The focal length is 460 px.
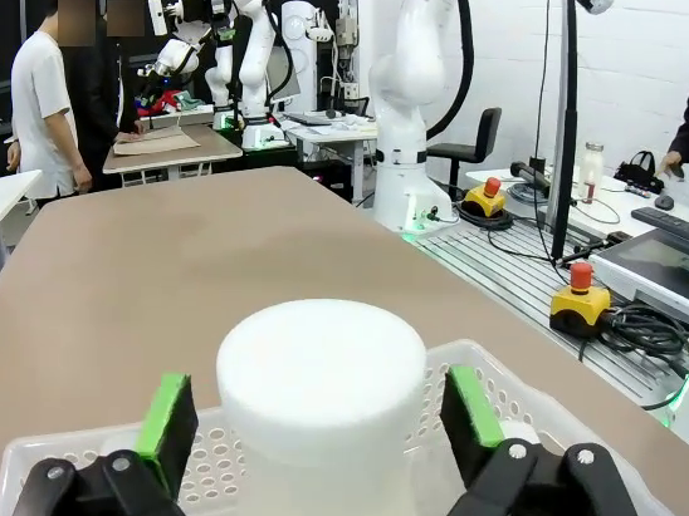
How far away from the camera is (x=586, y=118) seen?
8.270 feet

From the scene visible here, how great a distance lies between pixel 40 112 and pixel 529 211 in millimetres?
1848

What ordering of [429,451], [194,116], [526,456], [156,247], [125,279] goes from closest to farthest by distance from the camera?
1. [526,456]
2. [429,451]
3. [125,279]
4. [156,247]
5. [194,116]

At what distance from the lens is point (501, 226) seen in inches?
42.16

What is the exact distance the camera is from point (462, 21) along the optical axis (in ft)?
2.670

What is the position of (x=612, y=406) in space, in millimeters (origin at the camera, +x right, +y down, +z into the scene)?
(222, 121, 316)

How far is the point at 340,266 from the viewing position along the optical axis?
563 mm

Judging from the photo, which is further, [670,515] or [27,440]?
[27,440]

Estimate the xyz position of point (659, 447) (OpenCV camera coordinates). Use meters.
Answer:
(0.242, 0.144, 0.266)

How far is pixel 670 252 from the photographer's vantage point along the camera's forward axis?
791 millimetres

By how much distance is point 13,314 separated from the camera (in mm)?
433

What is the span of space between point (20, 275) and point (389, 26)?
4.474 meters

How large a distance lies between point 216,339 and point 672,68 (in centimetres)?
265.2

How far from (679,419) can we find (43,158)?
2.156 meters

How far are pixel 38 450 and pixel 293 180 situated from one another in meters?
0.814

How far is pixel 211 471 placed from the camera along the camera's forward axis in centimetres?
23.0

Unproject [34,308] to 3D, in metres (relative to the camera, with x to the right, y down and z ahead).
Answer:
(-0.366, 0.061, 0.450)

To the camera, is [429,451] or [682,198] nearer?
[429,451]

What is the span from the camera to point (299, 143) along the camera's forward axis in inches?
81.06

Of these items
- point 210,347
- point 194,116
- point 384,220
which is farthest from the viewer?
point 194,116

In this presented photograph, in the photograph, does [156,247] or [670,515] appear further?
[156,247]

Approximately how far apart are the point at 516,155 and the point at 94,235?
3.092 meters

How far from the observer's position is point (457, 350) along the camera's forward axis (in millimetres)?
276
